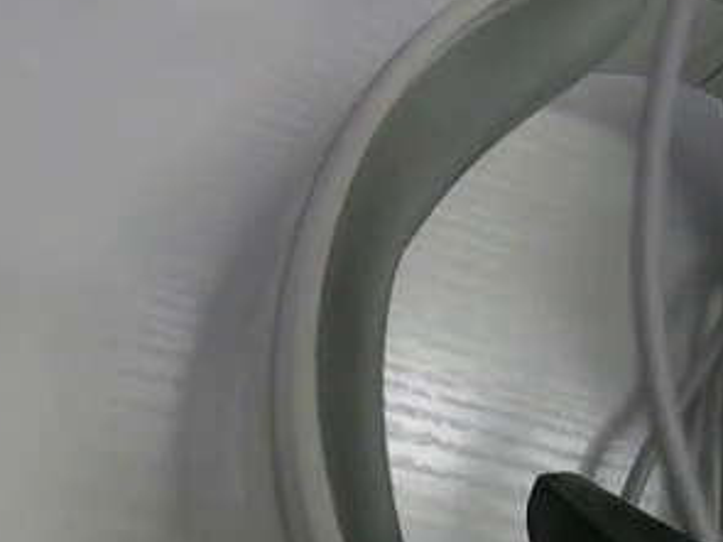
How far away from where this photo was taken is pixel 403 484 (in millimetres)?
198

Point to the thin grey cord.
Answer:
(653,275)

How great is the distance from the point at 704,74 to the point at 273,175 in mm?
96

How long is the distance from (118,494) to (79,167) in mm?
66

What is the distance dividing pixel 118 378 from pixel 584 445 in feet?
0.335

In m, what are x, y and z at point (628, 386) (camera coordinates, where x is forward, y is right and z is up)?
(0.220, 0.060, -0.026)

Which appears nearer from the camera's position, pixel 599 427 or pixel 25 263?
pixel 25 263

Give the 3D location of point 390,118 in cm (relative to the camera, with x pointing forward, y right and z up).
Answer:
(17.9, 0.5, 2.7)

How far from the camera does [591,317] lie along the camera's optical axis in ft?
0.726

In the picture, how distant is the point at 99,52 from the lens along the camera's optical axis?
0.201 meters

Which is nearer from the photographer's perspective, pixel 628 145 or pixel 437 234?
pixel 437 234

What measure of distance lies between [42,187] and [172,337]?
1.56 inches

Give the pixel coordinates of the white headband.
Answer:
(336, 400)

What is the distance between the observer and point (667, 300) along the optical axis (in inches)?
8.98

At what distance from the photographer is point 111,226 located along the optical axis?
0.193 m

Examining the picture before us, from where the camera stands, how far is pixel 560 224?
225 millimetres

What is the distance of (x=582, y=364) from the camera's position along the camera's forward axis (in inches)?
8.57

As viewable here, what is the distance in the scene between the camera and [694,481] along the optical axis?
0.676 ft

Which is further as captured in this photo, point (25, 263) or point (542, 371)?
point (542, 371)
